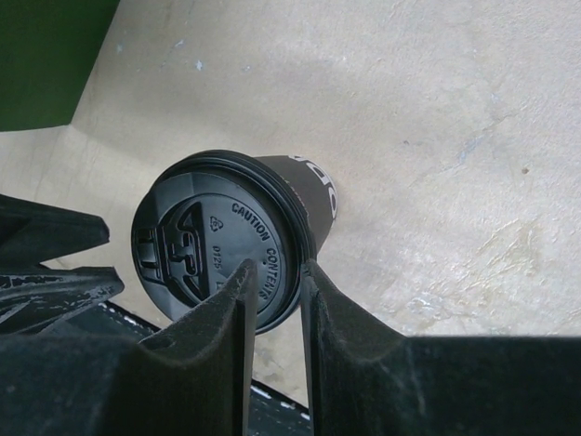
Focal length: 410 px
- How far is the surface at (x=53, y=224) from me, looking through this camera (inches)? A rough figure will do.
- approximately 6in
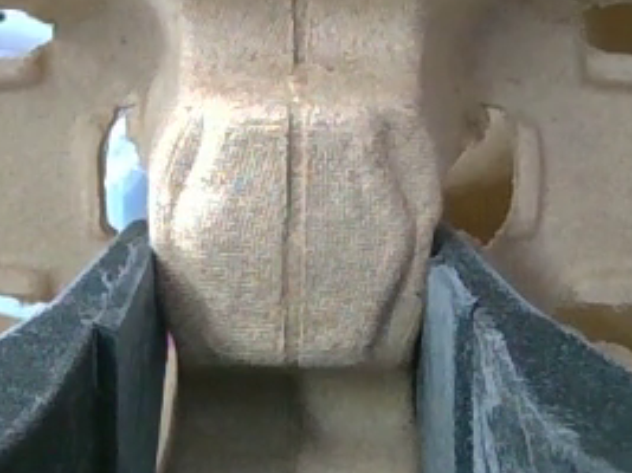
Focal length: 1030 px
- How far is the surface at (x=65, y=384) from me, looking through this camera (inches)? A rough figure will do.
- approximately 3in
